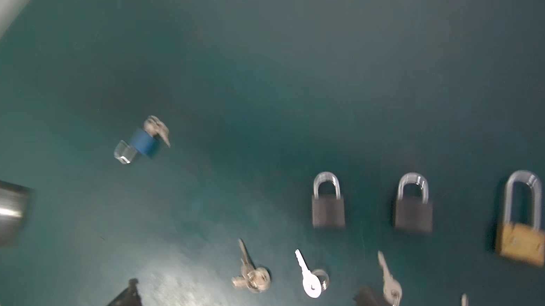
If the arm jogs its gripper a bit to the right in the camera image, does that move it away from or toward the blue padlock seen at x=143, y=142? away from
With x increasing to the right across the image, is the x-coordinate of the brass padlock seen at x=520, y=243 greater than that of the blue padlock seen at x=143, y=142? yes
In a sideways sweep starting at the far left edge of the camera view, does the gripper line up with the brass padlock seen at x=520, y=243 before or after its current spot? after
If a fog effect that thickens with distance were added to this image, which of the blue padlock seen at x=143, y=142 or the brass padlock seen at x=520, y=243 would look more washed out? the blue padlock
